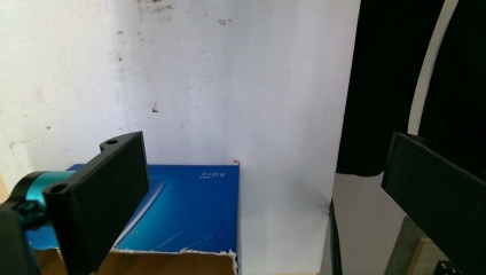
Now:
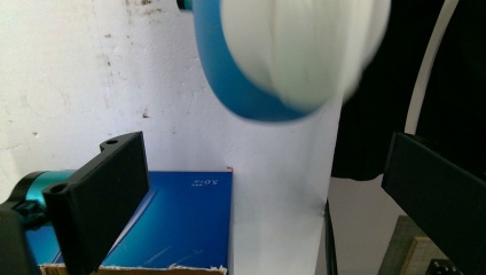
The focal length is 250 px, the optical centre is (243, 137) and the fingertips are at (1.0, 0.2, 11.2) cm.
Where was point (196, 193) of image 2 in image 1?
[204, 184]
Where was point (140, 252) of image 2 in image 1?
[151, 238]
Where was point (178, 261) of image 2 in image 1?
[189, 246]
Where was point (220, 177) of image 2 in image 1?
[227, 170]
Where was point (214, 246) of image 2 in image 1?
[223, 233]
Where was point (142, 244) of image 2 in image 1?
[154, 230]
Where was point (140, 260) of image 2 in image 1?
[152, 245]
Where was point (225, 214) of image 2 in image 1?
[232, 206]
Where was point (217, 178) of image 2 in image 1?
[224, 171]
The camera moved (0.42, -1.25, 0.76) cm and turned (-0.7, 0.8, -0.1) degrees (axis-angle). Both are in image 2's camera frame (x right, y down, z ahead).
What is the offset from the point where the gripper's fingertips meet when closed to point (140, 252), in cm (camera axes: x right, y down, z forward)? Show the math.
In image 1: (151, 238)
Lens distortion: small
Without the rotation = (151, 238) rotated by (0.7, -0.8, 0.1) degrees = (147, 235)
Disparity in y = 235 - 252 = -17 px
Pixels from centre = 235 - 137 = 98 px
Depth = (focal length · move down - pixels from centre · move ahead) / disparity = (250 · (-1.25) - 98 · 0.76) / (-17) = (-312.5 - 74.48) / (-17) = -386.98 / (-17) = 22.8 cm
Right of the camera ≈ -9.4 cm
Down from the camera ≈ 10.6 cm
From the fingertips = (right, down, depth) - fingertips = (-9.4, 10.6, 22.8) - (1.0, 0.2, 11.2) = (-10.4, 10.4, 11.6) cm
If I closed now, would that point be between the fingertips? no
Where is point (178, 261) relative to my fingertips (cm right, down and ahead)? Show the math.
In image 1: (189, 246)
Lens distortion: small
Without the rotation = (189, 246) rotated by (0.7, -0.8, 0.1) degrees = (185, 243)
Disparity in y = 243 - 261 = -18 px
Pixels from centre = 243 - 137 = 106 px
Depth = (focal length · move down - pixels from centre · move ahead) / disparity = (250 · (-1.25) - 106 · 0.76) / (-18) = (-312.5 - 80.56) / (-18) = -393.06 / (-18) = 21.8 cm
Right of the camera = (x - centre x) · depth / focal length = (178 - 243) · 21.8 / 250 = -5.7 cm
Down from the camera = (y - centre y) · depth / focal length = (261 - 137) · 21.8 / 250 = 10.8 cm
From the fingertips = (right, down, depth) - fingertips = (-5.7, 10.8, 21.8) - (1.0, 0.2, 11.2) = (-6.7, 10.6, 10.6) cm
If I closed now, would that point be between the fingertips? no
